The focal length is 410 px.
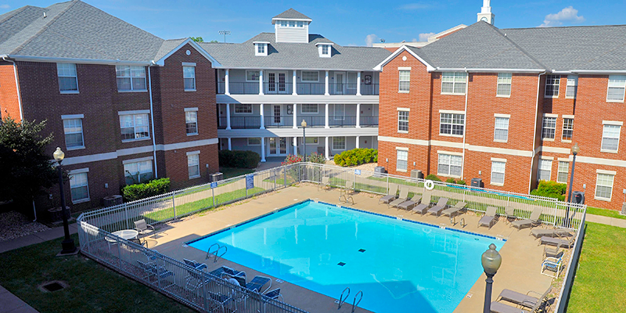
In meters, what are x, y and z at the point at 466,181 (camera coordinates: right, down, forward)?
(10.67, 1.77, 28.28)

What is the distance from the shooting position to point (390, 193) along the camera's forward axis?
2547cm

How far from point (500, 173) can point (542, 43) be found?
32.2 feet

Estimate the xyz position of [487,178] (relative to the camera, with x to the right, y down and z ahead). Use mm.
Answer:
(11749, 1446, 27375)

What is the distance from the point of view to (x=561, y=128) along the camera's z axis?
26234mm

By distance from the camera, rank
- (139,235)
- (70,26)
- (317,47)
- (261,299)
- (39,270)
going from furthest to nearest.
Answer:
(317,47), (70,26), (139,235), (39,270), (261,299)

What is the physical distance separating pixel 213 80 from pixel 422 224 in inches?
691

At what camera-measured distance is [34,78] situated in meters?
20.2

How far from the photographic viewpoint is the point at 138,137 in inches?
1008

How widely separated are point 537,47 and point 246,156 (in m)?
23.3

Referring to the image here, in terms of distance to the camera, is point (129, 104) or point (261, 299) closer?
point (261, 299)

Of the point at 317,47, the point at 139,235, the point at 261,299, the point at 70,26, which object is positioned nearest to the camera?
the point at 261,299

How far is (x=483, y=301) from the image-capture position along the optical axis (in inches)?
535

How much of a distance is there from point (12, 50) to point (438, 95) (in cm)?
2510

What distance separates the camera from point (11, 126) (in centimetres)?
1803

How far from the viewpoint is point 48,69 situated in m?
20.7

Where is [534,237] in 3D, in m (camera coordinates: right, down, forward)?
(10.29, 3.77, 18.97)

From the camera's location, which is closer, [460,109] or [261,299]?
[261,299]

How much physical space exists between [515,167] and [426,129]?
20.8 ft

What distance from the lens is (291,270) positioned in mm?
16625

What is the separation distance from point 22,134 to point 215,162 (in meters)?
13.3

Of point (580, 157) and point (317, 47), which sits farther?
point (317, 47)

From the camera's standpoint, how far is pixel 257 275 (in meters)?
15.7
